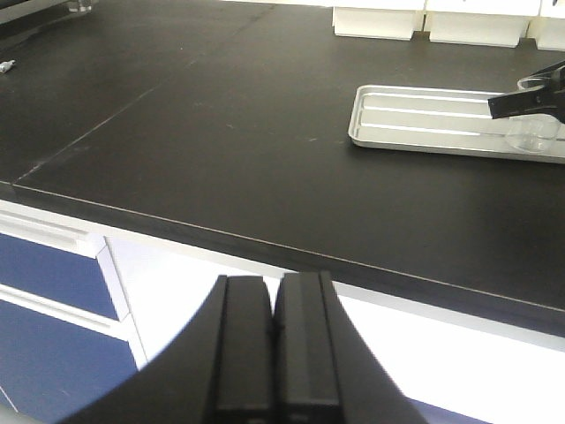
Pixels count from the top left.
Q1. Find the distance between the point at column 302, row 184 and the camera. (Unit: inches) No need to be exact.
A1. 16 in

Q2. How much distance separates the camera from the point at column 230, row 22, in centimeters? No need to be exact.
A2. 85 cm

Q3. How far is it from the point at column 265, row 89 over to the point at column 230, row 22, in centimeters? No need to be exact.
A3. 34 cm

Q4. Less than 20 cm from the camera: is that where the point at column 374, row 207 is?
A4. nope

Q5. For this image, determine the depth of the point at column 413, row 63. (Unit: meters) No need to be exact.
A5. 0.63 m

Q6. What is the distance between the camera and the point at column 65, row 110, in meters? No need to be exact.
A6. 0.54 m

